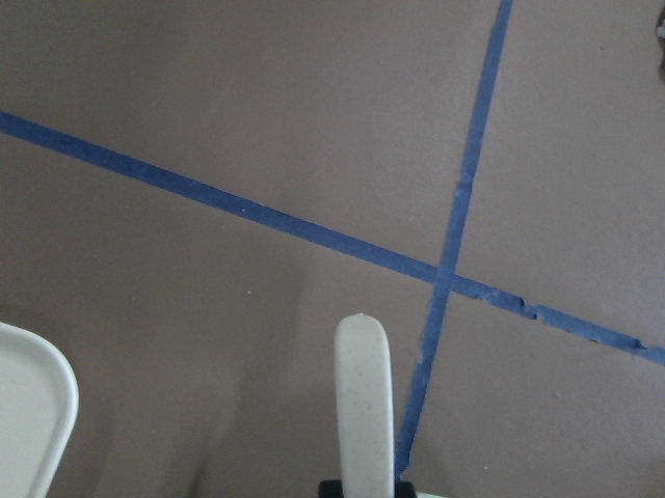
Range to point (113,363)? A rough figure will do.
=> 9 inches
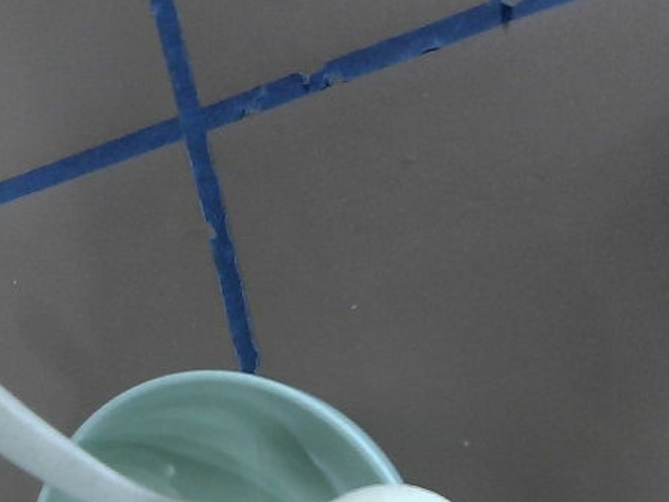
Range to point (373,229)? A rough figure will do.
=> 10 inches
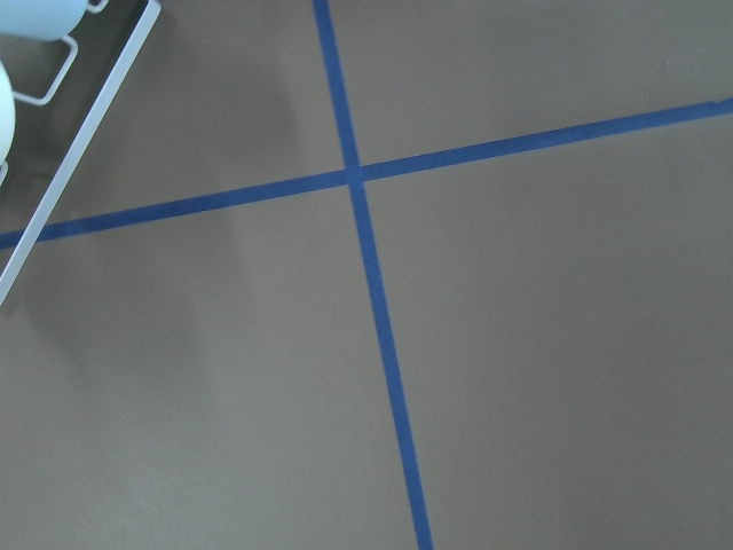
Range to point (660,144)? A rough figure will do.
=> 13 inches
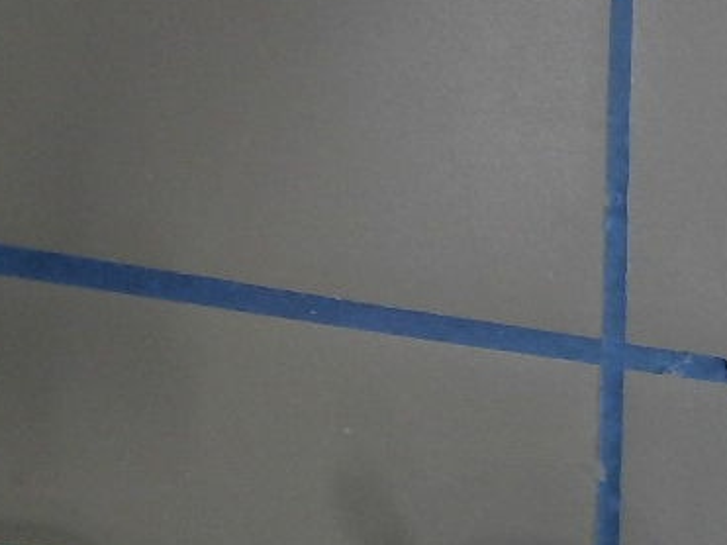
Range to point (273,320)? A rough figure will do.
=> 13 inches
